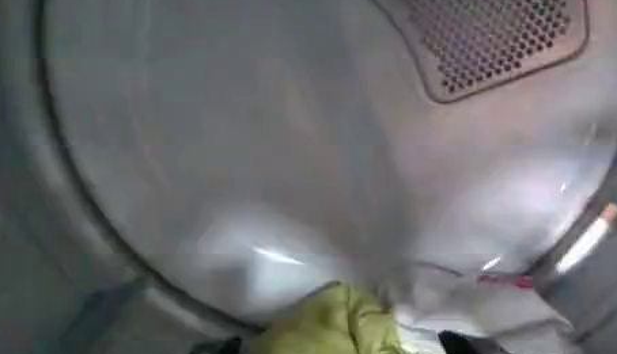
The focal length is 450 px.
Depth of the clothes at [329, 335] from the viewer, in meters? About 0.459 m
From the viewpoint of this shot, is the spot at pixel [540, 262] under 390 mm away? No
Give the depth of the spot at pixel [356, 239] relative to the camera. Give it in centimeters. About 52.6 cm
